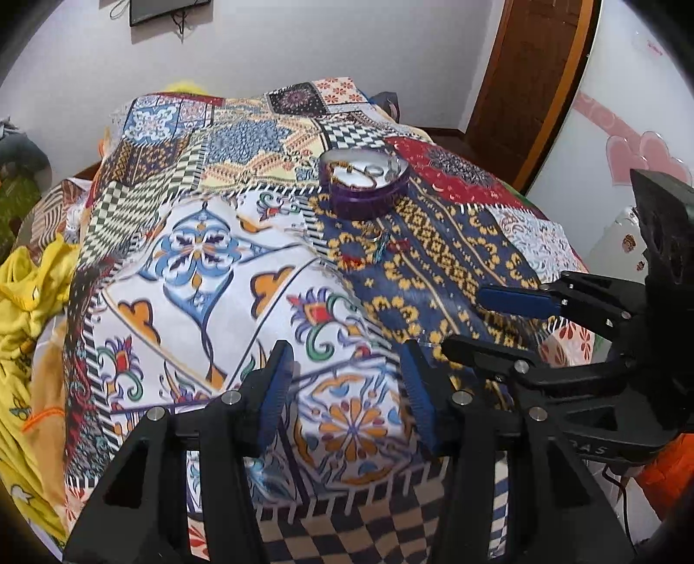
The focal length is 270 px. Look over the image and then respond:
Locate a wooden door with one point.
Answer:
(534, 78)

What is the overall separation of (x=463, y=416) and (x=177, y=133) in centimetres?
62.5

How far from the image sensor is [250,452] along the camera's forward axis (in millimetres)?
62

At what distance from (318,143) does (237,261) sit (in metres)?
0.247

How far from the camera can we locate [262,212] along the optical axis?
23.8 cm

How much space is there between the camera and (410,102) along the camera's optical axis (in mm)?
1536

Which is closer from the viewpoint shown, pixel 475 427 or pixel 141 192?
pixel 475 427

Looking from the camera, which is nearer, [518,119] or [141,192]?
[141,192]

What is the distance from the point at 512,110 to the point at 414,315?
2038 mm

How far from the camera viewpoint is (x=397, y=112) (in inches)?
50.37

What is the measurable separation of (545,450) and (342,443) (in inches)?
3.69

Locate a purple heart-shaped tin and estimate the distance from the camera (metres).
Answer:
[367,191], 0.227 metres

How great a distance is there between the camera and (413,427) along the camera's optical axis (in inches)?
4.52

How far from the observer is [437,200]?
0.874 ft

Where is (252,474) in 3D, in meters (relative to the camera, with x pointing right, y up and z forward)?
(-0.048, -0.097, 0.101)

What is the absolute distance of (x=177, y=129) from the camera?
0.418 meters

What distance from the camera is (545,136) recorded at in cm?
78.2

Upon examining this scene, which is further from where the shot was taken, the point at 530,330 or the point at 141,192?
the point at 141,192

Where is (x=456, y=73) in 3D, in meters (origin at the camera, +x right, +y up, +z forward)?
(0.813, 1.533, 1.410)
